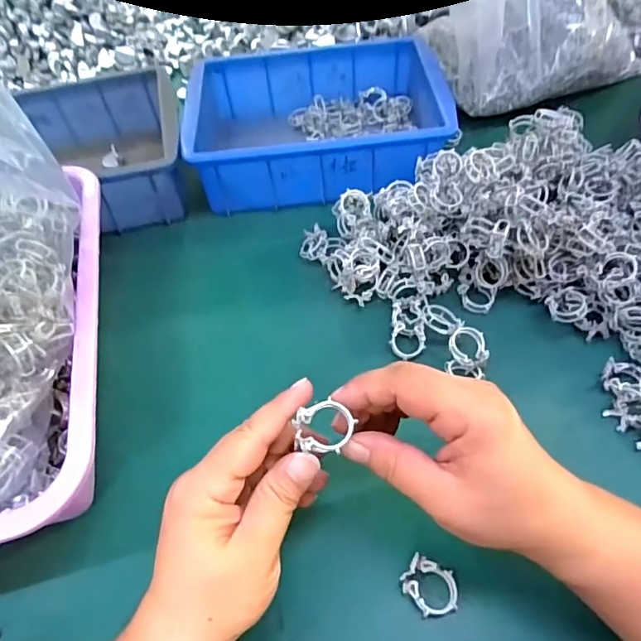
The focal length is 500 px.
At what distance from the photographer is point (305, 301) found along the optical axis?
0.42m

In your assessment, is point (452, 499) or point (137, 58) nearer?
point (452, 499)

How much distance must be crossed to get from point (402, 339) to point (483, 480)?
17.5 cm

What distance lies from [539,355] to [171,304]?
0.30 metres

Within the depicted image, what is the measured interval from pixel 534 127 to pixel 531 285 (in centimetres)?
14.5

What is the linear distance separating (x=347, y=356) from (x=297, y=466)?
155mm

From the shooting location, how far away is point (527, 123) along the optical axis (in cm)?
43.0

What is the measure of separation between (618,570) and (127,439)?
297 mm

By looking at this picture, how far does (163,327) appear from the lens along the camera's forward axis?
1.364ft

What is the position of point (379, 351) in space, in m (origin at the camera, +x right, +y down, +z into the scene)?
(0.046, 0.024, 0.384)

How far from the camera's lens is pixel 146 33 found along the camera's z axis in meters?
0.67

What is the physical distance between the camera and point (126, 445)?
13.62 inches

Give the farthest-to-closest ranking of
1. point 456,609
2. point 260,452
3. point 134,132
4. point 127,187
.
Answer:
1. point 134,132
2. point 127,187
3. point 456,609
4. point 260,452

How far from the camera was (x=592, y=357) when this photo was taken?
363 mm

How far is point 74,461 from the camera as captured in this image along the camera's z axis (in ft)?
0.86

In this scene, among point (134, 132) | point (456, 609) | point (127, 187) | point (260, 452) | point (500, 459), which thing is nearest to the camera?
point (500, 459)

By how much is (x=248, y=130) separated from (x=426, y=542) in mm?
479

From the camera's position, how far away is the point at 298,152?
0.44 m

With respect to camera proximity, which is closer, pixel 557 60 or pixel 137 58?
pixel 557 60

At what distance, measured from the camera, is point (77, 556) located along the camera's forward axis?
30.9 centimetres

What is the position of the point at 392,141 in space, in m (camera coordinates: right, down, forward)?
(0.064, -0.157, 0.437)

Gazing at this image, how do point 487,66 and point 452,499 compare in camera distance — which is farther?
point 487,66

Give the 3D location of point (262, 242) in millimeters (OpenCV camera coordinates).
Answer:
(-54, -73, 463)
